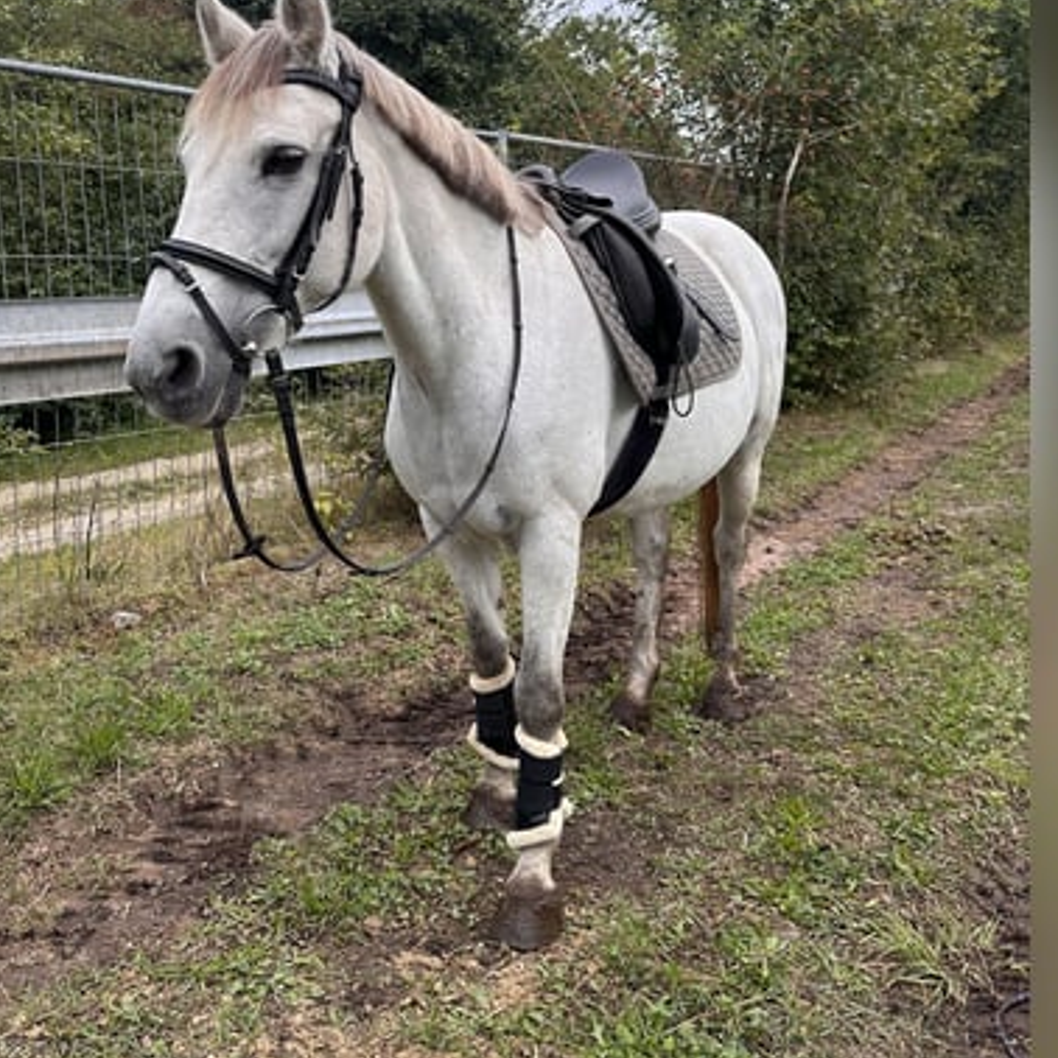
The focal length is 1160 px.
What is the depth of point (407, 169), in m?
2.192
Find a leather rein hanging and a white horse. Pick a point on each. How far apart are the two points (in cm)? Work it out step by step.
Leather rein hanging: at (292, 314), depth ≈ 196.0 cm
White horse: at (463, 368), depth ≈ 224.6 cm
Offset in the image plane ≈ 31.0 cm
Depth offset = 224.6 − 196.0 = 28.6 cm
Straight-line distance = √(offset in the image plane² + depth offset²) = √(31.0² + 28.6²) = 42.2 cm
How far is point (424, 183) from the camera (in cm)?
221.0
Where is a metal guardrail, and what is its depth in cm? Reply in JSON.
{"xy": [29, 354], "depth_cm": 346.0}
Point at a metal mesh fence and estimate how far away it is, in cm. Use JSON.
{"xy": [37, 449], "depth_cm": 369.4}
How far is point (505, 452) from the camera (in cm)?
227.1
